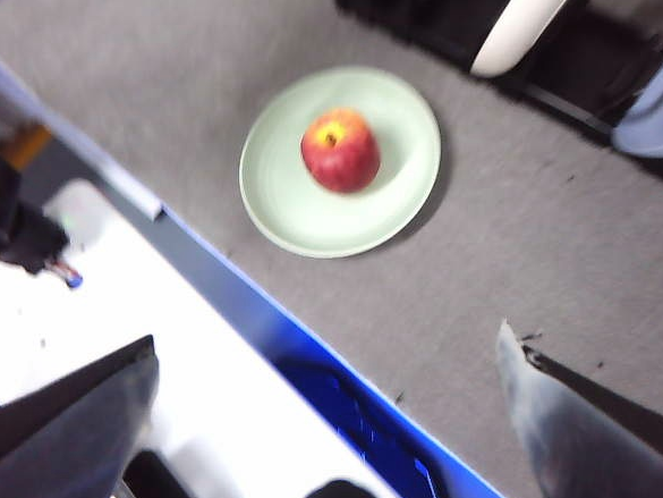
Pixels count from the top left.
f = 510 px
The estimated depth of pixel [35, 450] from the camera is 8 cm.
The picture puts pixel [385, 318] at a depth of 46 cm.
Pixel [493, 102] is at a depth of 51 cm.
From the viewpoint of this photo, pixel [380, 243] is 46 cm away.
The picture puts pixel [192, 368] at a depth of 49 cm.
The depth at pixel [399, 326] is 46 cm.
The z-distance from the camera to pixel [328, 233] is 49 cm.
